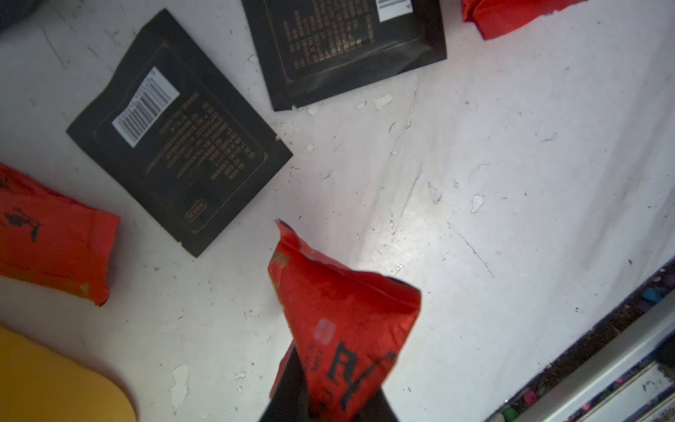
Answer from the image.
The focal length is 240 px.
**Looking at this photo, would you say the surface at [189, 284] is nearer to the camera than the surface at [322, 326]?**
No

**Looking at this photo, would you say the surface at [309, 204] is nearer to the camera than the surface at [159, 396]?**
Yes

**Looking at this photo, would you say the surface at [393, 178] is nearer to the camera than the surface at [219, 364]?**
Yes

